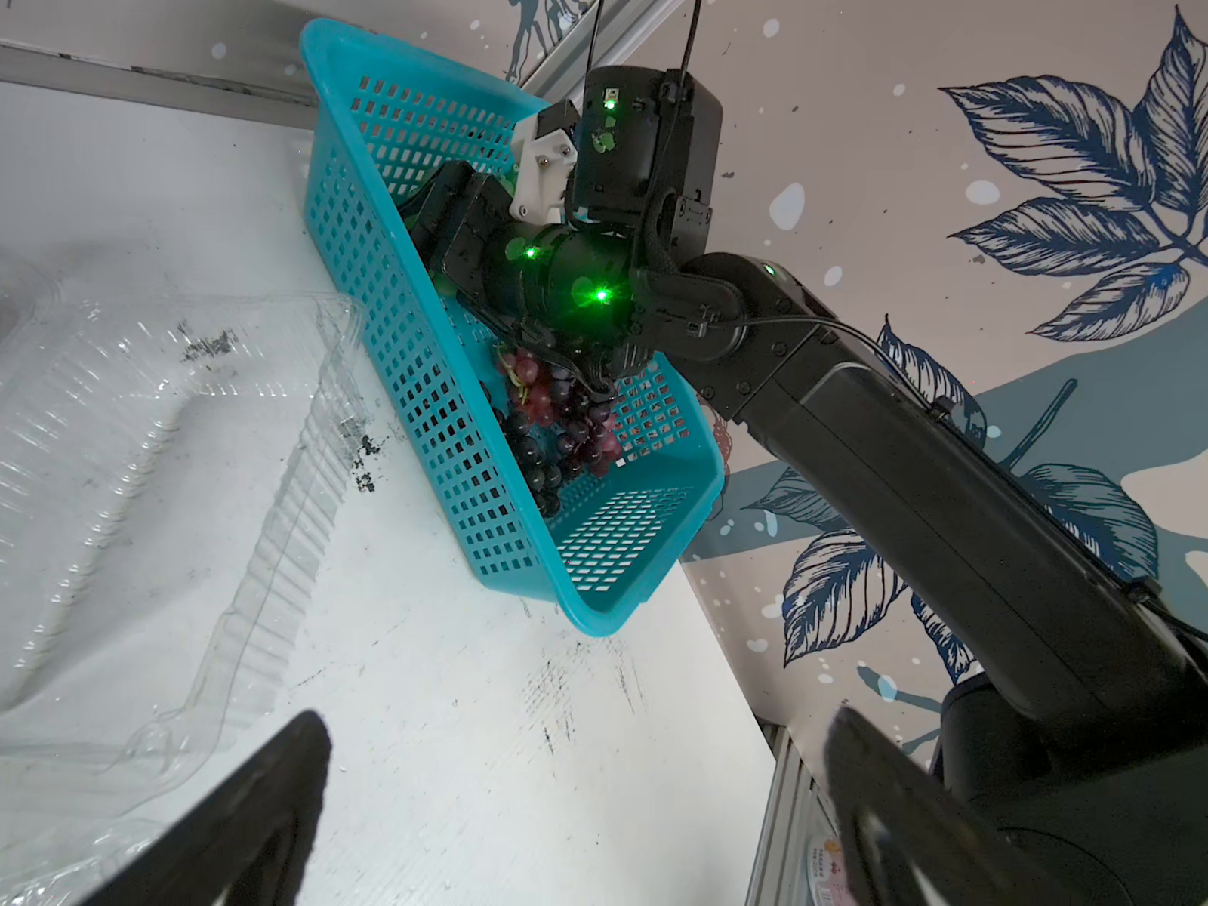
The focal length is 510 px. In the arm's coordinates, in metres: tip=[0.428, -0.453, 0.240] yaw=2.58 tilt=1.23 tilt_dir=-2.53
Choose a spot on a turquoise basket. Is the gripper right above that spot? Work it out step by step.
Turquoise basket: at (413, 111)
Going straight down, the gripper lands at: (202, 771)
Error right in the image: about -0.026 m (measured parallel to the ground, though from here the point appears right of the landing spot)
Error up in the image: about 0.356 m
Image right, in the arm's axes = (cos(yaw), sin(yaw)) = (cos(2.58), sin(2.58)) = (-0.846, 0.533)
Image up, in the arm's axes = (-sin(yaw), cos(yaw)) = (-0.533, -0.846)
Move = error right * image right + error up * image up = -0.026 * (-0.846, 0.533) + 0.356 * (-0.533, -0.846) = (-0.168, -0.315) m
Goal = tip + move = (0.428, -0.453) + (-0.168, -0.315) = (0.260, -0.768) m
Length of the move = sqrt((-0.168)^2 + (-0.315)^2) = 0.357 m
Lined up (within 0.02 m)? 0.357 >= 0.02, so no
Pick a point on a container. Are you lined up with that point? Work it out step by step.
Container: at (101, 466)
Going straight down, the gripper lands at: (202, 771)
Error right in the image: about -0.079 m
Error up in the image: about 0.106 m
Image right, in the arm's axes = (cos(yaw), sin(yaw)) = (cos(2.58), sin(2.58)) = (-0.846, 0.533)
Image up, in the arm's axes = (-sin(yaw), cos(yaw)) = (-0.533, -0.846)
Move = error right * image right + error up * image up = -0.079 * (-0.846, 0.533) + 0.106 * (-0.533, -0.846) = (0.010, -0.132) m
Goal = tip + move = (0.428, -0.453) + (0.010, -0.132) = (0.438, -0.585) m
Length of the move = sqrt(0.010^2 + (-0.132)^2) = 0.132 m
Lined up (within 0.02 m)? 0.132 >= 0.02, so no
